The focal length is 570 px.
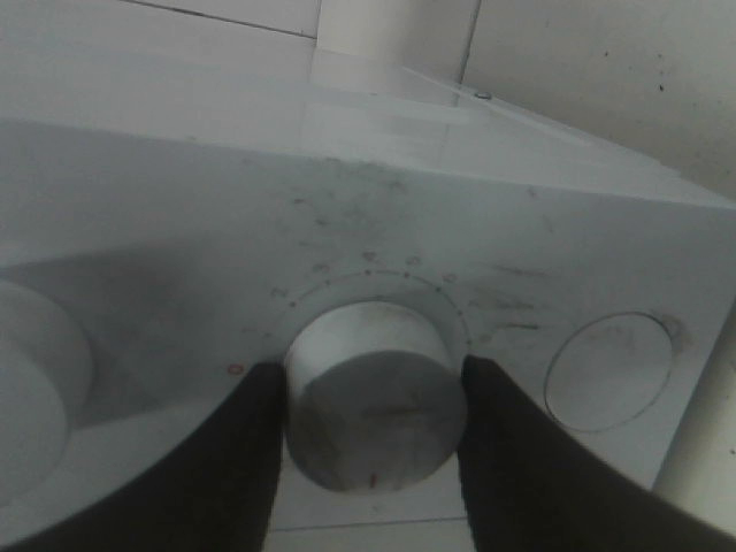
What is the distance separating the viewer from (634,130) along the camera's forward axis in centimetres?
21.2

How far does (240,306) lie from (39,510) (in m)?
0.063

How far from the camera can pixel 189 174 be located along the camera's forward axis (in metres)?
0.104

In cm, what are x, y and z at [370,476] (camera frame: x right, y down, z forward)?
(0.1, 4.4, 11.4)

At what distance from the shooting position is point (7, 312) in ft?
0.320

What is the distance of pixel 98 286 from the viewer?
108 mm

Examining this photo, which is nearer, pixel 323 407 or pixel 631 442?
pixel 323 407

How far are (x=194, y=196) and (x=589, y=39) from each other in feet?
0.663

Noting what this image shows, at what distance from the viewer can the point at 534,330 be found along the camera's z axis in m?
0.134

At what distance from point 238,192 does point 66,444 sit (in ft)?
0.176

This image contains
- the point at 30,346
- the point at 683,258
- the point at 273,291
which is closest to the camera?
the point at 30,346

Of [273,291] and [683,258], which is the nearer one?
[273,291]

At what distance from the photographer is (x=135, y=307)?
11.1 centimetres

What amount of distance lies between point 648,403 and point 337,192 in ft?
0.336

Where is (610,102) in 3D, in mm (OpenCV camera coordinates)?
(95, -59, 226)

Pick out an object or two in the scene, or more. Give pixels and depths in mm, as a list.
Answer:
- knob [375,403]: 110 mm

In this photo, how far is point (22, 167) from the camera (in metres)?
0.098

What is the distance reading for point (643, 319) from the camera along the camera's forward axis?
0.140 m
